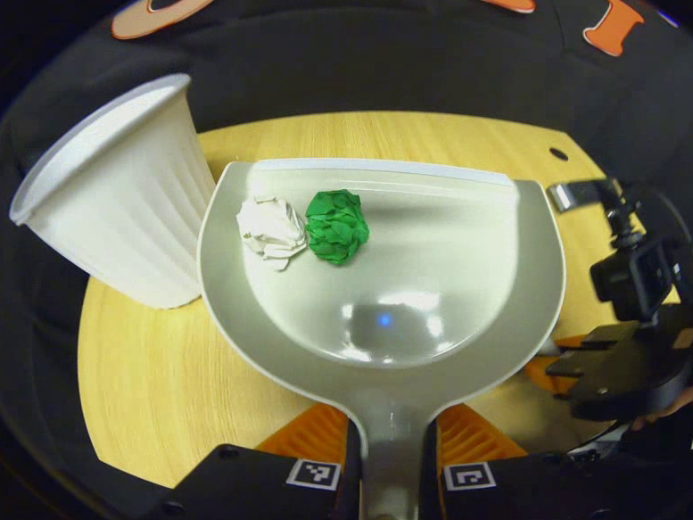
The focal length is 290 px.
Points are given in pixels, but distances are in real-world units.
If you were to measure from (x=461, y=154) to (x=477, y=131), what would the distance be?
0.117 m

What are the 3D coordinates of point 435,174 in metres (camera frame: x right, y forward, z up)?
(0.052, 0.158, 0.059)

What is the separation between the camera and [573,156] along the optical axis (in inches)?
18.31

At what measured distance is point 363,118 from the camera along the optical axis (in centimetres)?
47.8

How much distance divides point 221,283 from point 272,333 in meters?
0.040

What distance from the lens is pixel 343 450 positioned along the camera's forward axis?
0.077 m

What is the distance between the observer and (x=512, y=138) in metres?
0.467

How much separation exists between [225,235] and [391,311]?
0.355 ft

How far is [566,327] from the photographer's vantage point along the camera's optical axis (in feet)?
0.855

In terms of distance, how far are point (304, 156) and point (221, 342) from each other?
1.050 ft

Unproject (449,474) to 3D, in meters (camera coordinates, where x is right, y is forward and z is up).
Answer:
(0.027, 0.056, -0.071)

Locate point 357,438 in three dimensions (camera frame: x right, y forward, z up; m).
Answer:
(0.001, 0.088, -0.076)

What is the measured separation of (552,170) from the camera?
1.392ft

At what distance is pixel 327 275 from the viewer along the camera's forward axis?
0.551 feet

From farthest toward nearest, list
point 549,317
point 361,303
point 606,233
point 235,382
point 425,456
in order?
point 606,233 > point 235,382 > point 361,303 > point 549,317 > point 425,456

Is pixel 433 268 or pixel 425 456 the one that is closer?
pixel 425 456

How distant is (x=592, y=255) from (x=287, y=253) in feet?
1.420

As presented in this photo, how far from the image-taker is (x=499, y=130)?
1.573ft

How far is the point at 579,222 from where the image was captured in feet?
1.166

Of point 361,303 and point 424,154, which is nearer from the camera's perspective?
point 361,303

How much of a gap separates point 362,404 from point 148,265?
22.2cm

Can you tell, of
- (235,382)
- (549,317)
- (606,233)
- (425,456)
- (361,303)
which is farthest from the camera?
(606,233)

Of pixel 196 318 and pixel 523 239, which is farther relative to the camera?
pixel 196 318
